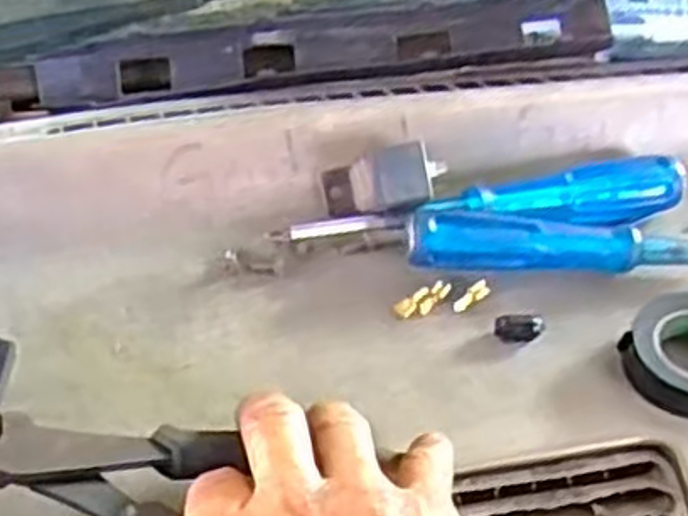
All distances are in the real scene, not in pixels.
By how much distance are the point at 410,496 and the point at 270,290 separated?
0.165m

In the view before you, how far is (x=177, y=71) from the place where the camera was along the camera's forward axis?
0.583 m

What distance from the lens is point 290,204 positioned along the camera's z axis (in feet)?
1.643

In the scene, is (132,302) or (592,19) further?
(592,19)

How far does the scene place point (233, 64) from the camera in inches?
22.82

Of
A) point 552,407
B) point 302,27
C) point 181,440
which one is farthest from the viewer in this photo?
point 302,27

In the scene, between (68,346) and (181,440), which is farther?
(68,346)

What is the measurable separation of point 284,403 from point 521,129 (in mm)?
214

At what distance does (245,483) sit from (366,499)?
4.5cm

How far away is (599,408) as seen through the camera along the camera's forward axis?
17.19 inches

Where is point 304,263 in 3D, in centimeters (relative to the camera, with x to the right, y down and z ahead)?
(-1.8, 0.3, 48.1)

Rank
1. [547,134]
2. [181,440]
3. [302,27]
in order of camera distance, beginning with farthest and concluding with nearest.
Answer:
[302,27] → [547,134] → [181,440]

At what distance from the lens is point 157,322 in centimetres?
45.4

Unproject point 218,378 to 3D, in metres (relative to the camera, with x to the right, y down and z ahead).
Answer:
(-0.053, 0.051, 0.438)

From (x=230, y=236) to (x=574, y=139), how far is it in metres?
0.174

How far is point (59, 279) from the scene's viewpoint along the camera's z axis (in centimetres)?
46.0

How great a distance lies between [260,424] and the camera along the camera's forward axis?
13.88 inches

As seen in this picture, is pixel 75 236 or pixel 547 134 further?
pixel 547 134

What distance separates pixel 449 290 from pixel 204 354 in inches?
4.42

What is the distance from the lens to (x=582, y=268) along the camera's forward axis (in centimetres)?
48.0

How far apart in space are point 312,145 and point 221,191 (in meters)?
0.048

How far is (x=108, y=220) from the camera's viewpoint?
0.477 m

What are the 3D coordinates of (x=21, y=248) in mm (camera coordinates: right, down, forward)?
(-145, -4, 465)
